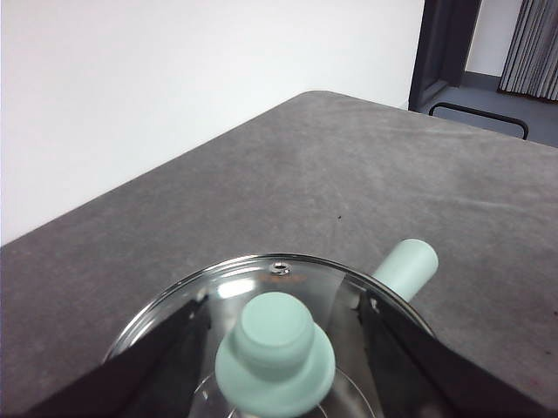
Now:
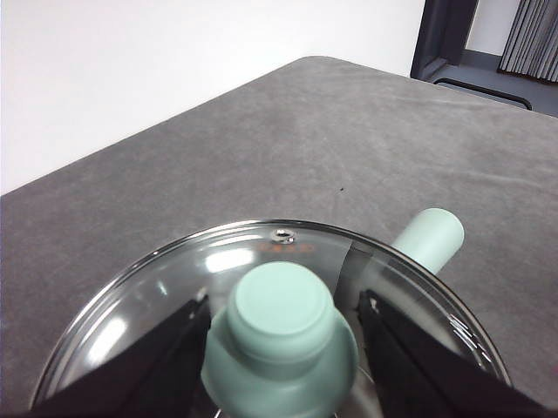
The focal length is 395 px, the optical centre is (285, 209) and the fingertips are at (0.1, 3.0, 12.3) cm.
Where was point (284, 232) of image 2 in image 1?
[281, 264]
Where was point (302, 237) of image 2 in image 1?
[296, 268]
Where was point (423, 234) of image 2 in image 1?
[401, 263]
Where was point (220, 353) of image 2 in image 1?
[230, 361]
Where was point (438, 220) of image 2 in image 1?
[415, 250]
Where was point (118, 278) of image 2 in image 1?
[150, 303]
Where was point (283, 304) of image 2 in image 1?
[276, 324]
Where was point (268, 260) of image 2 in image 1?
[267, 289]
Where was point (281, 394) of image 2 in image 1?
[276, 391]
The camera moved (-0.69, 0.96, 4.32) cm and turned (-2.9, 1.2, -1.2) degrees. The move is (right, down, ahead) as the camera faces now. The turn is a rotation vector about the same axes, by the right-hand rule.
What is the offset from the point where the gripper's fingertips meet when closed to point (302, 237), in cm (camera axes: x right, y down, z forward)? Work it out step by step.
Match in image 1: (296, 268)
Lens distortion: small
With the camera's turn undone = (296, 268) rotated by (2.9, -1.2, 1.2) degrees = (287, 248)
Parallax in x = 287 - 302 = -15 px
Pixels from centre = 287 - 285 = 2 px
Depth = (focal length * move right - pixels from centre * move ahead) / parallax = (395 * (-0.69) - 2 * 4.32) / (-15) = (-272.55 - 8.64) / (-15) = -281.19 / (-15) = 18.7 cm
Right of the camera = (x - centre x) * depth / focal length = (302 - 285) * 18.7 / 395 = 0.8 cm
Down from the camera = (y - centre y) * depth / focal length = (237 - 209) * 18.7 / 395 = 1.3 cm
Offset = (right, down, depth) - fingertips = (0.8, 1.3, 18.7) - (0.1, 3.0, 12.3) = (0.7, -1.7, 6.4) cm
Between the fingers? no
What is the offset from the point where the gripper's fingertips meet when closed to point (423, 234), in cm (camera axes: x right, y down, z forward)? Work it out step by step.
Match in image 1: (401, 263)
Lens distortion: small
With the camera's turn undone = (401, 263) rotated by (2.9, -1.2, 1.2) degrees = (390, 245)
Parallax in x = 390 - 423 = -33 px
Pixels from centre = 390 - 285 = 105 px
Depth = (focal length * move right - pixels from centre * move ahead) / parallax = (395 * (-0.69) - 105 * 4.32) / (-33) = (-272.55 - 453.6) / (-33) = -726.15 / (-33) = 22.0 cm
Right of the camera = (x - centre x) * depth / focal length = (423 - 285) * 22.0 / 395 = 7.7 cm
Down from the camera = (y - centre y) * depth / focal length = (234 - 209) * 22.0 / 395 = 1.4 cm
Offset = (right, down, depth) - fingertips = (7.7, 1.4, 22.0) - (0.1, 3.0, 12.3) = (7.6, -1.6, 9.7) cm
Between the fingers? no
